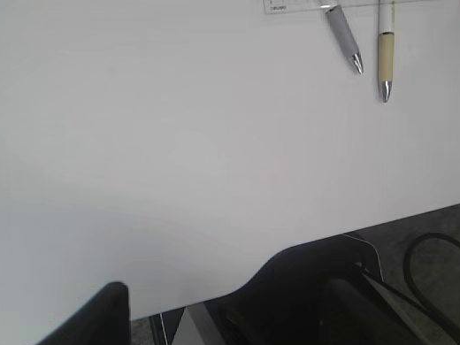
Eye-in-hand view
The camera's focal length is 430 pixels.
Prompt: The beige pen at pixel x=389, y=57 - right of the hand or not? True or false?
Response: True

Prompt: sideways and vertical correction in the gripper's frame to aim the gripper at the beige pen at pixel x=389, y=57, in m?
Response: Right: 0.135 meters, up: 0.052 meters

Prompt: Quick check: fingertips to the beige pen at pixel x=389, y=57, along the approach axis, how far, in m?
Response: 0.271 meters

